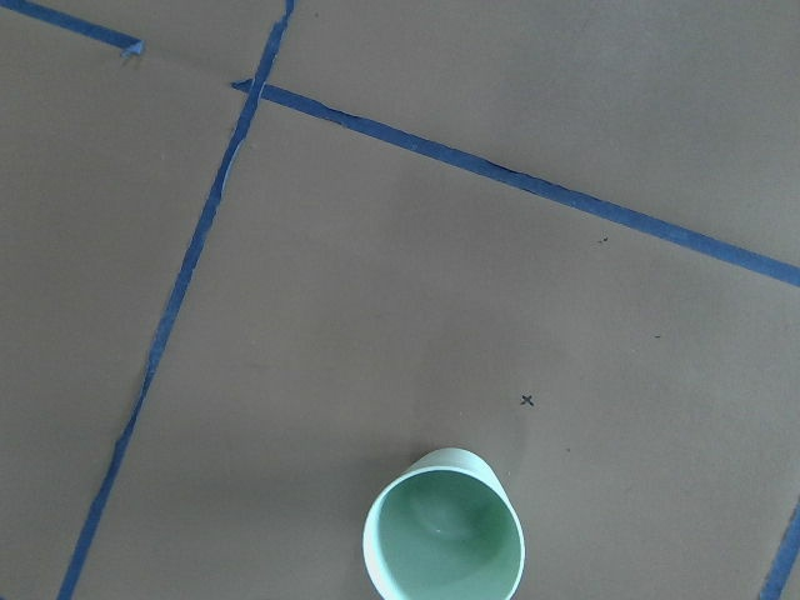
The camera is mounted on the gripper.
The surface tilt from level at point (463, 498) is 1°.
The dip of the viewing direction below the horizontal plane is 81°.
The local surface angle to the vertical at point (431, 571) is 6°.
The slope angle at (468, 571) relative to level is 84°.
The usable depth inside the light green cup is 78mm.
